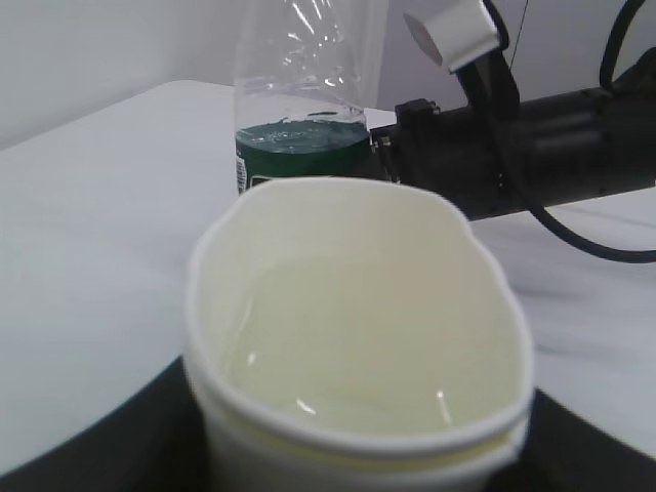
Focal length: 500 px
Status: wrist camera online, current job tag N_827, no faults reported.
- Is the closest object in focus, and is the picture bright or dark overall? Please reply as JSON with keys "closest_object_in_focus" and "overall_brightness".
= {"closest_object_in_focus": false, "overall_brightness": "bright"}
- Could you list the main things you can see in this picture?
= There is a blurry pale rounded object up close, a clear container with a dark green lower part, and a black jointed device with a cable, all around a pale surface.
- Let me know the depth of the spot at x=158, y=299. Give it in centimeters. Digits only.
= 27.5
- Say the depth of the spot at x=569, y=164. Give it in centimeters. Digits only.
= 23.6
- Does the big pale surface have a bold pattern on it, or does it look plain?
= It looks plain, with no bold pattern.
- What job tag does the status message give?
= The job tag is N_827.
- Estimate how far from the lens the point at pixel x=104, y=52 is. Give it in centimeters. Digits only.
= 51.7
